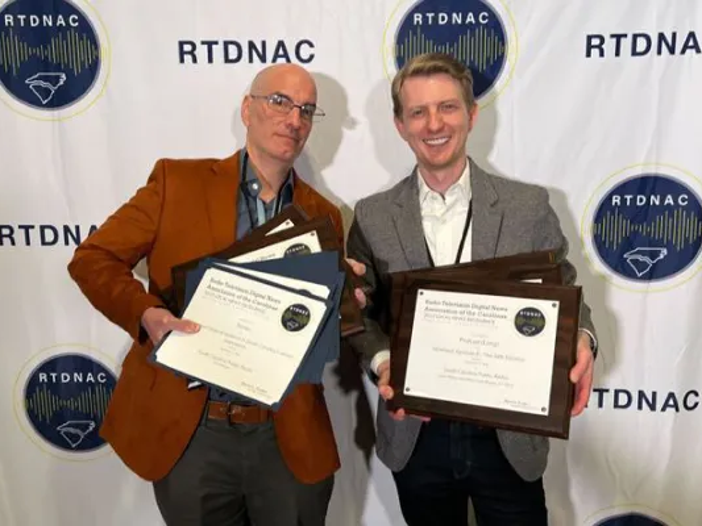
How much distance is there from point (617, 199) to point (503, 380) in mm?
828

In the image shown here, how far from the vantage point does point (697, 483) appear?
1898mm

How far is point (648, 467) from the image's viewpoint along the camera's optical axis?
6.25 feet

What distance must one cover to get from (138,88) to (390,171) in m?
0.75

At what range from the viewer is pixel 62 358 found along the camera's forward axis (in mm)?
1910

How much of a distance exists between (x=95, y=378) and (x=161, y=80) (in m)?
0.92

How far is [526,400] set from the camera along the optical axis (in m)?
1.21

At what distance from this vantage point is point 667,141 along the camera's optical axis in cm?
174

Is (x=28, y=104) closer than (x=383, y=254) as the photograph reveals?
No

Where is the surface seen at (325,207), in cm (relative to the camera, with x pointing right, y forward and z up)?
(-6, 152, 14)

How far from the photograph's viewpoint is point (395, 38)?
5.68ft

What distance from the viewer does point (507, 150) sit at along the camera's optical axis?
177 cm

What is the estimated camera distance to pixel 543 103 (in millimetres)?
1738

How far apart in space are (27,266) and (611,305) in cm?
173

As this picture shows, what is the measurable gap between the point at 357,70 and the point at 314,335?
2.91 ft

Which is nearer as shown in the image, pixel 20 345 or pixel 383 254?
pixel 383 254

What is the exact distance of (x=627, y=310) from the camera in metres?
1.83

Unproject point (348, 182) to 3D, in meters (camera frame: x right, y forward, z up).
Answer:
(-0.01, 1.80, 0.23)

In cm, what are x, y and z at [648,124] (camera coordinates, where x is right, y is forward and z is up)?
(83, 174, 39)

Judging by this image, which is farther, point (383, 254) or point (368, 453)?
point (368, 453)

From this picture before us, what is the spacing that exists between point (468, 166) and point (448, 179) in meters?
0.06
